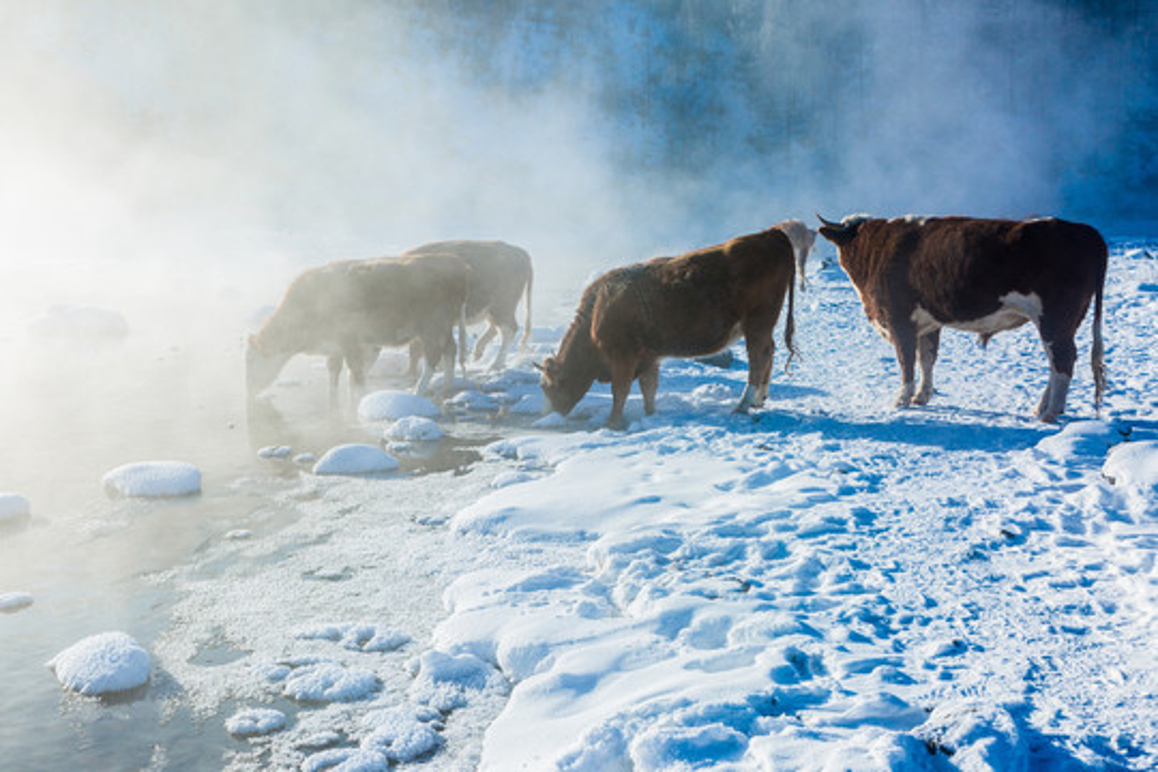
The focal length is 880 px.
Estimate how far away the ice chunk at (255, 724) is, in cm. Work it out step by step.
Endpoints: (223, 724), (286, 720)
Actual size ≈ 22.6 cm
Size in the image = √((286 − 223)² + (724 − 720)²) = 63 px
Depth = focal length × actual size ÷ size in the image = 880 × 22.6 ÷ 63 = 315.7 cm
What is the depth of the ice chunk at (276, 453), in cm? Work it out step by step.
Endpoints: (257, 453), (292, 451)
Actual size ≈ 28.2 cm
Size in the image = √((292 − 257)² + (453 − 451)²) = 35 px
Depth = focal length × actual size ÷ size in the image = 880 × 28.2 ÷ 35 = 709.0 cm
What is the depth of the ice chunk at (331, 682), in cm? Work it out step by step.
Endpoints: (284, 682), (379, 682)
Actual size ≈ 36.2 cm
Size in the image = 379 − 284 = 95 px
Depth = focal length × actual size ÷ size in the image = 880 × 36.2 ÷ 95 = 335.3 cm
